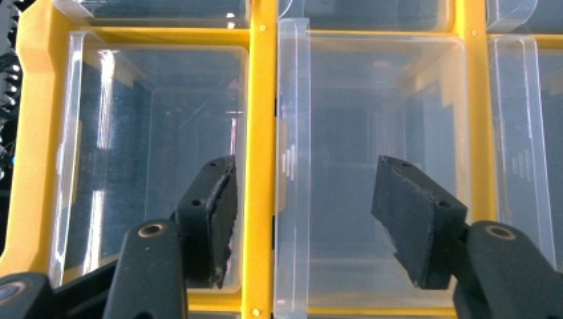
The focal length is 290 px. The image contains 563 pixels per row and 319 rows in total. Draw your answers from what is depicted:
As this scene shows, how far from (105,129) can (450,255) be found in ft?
0.47

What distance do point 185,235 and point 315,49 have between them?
0.10 metres

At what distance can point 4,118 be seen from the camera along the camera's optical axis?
60.04 inches

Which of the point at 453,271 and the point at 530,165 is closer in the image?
the point at 453,271

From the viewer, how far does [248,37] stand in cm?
13.3

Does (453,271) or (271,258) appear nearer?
(453,271)

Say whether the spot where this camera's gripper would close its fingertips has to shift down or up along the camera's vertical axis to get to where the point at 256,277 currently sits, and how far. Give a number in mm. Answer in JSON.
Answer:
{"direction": "down", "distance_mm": 42}

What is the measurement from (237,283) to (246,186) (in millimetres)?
42

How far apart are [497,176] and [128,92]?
0.17 metres

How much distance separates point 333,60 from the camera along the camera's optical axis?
0.13 m

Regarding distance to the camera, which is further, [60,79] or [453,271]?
[60,79]

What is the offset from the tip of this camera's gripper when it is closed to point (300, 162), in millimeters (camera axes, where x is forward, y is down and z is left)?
(7, -6, 2)

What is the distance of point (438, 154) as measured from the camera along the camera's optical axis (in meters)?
0.13

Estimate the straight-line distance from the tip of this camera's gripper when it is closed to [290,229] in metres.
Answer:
0.02

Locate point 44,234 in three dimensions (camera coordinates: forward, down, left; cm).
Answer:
(11.5, 3.0, 9.6)

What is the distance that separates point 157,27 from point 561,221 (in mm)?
203

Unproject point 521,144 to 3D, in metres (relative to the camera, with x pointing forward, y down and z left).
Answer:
(0.122, -0.007, -0.102)

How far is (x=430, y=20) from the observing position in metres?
0.14

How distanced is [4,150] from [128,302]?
2.07m

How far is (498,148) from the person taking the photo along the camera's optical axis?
12.5 cm

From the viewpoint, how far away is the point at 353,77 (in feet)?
0.45

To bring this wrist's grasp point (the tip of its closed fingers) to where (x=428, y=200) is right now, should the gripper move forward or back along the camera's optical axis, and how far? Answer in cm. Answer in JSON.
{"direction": "back", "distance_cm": 4.0}

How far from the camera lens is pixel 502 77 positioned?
126mm

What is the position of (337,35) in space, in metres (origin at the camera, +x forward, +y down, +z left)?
(0.131, -0.057, -0.026)

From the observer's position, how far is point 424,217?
0.07m
